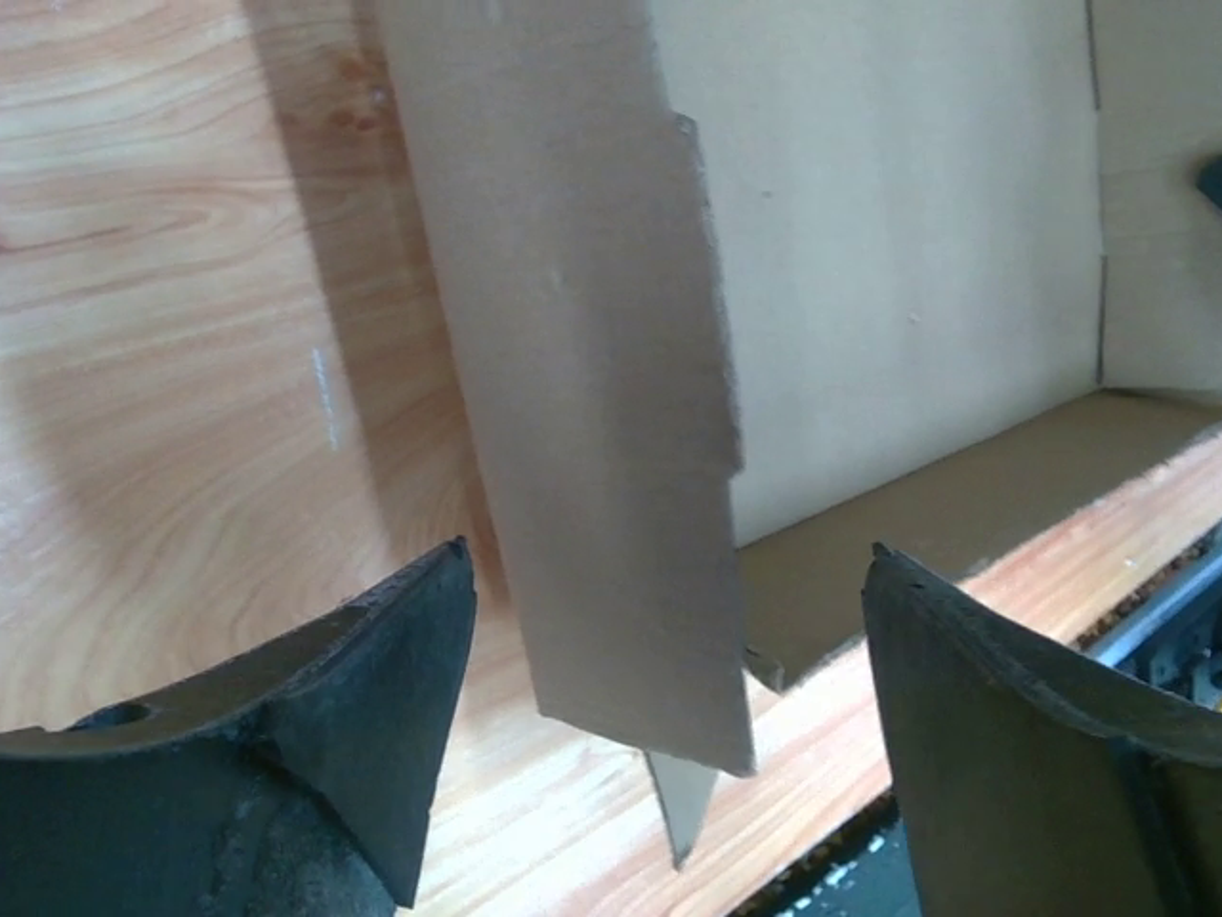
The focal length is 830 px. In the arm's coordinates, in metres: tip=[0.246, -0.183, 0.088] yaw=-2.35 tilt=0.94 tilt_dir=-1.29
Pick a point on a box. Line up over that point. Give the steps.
Box: at (850, 285)
Where the gripper would land: (616, 544)
Error right in the picture ≈ 0.128 m
Error up in the picture ≈ 0.065 m
Picture right, in the arm's axes = (cos(yaw), sin(yaw)) = (cos(-2.35), sin(-2.35)) = (-0.703, -0.711)
Picture up, in the arm's axes = (-sin(yaw), cos(yaw)) = (0.711, -0.703)
Move = error right × picture right + error up × picture up = 0.128 × (-0.703, -0.711) + 0.065 × (0.711, -0.703) = (-0.044, -0.137) m
Goal = tip + move = (0.246, -0.183) + (-0.044, -0.137) = (0.202, -0.320) m
Distance to move = √((-0.044)² + (-0.137)²) = 0.144 m
Lined up already (within 0.02 m)? 0.144 ≥ 0.02, so no
